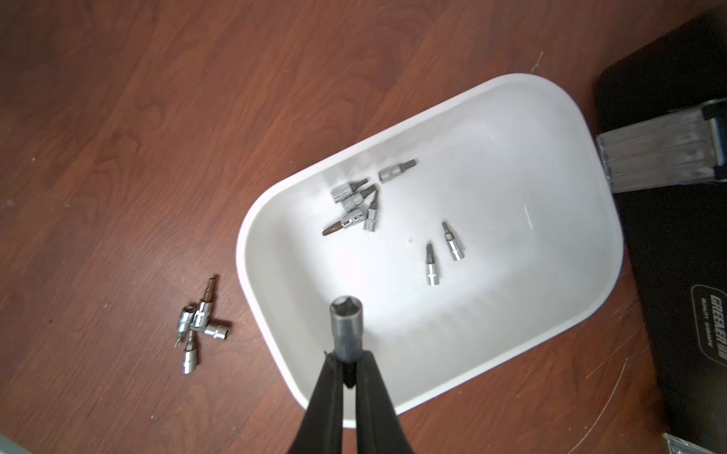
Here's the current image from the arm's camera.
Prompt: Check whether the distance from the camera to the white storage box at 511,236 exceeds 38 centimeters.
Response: No

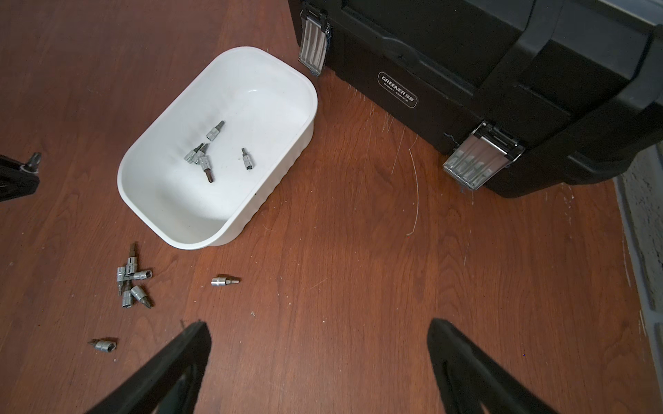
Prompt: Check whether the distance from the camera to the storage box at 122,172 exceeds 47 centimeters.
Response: No

